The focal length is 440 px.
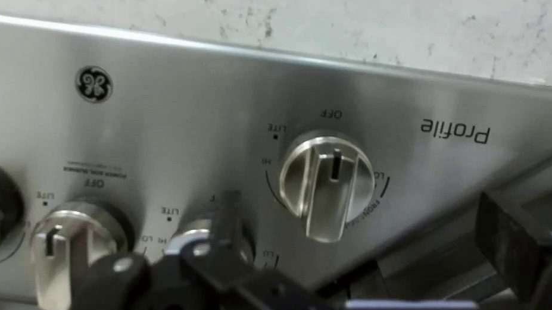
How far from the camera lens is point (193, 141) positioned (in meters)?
0.20

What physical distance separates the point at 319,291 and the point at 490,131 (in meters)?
0.12

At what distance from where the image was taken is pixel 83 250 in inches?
7.59

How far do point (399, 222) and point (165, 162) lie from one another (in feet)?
0.39

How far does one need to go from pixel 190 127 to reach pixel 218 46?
0.04 m

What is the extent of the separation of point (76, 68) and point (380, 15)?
13.8 cm

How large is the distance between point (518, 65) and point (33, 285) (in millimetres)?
267

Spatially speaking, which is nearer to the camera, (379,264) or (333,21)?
(333,21)

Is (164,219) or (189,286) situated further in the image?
(164,219)

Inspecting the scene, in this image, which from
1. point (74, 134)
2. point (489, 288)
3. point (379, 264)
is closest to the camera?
point (489, 288)

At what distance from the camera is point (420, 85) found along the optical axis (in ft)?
0.64

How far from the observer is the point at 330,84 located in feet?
0.64

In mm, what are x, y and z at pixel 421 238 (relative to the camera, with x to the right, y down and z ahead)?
(74, 43, 223)

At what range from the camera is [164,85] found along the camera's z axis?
0.647 ft

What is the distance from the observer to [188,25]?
0.20m

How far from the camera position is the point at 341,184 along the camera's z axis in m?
0.17

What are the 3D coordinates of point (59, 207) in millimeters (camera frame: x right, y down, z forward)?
(-100, 24, 201)

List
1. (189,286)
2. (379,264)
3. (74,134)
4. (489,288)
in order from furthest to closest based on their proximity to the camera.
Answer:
(379,264), (74,134), (489,288), (189,286)

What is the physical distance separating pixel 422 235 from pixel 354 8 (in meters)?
0.12

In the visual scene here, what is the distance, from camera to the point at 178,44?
192 millimetres

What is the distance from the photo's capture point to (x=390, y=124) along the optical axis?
7.92 inches

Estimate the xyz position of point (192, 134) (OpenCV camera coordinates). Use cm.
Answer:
(-3.9, -0.9, 20.4)
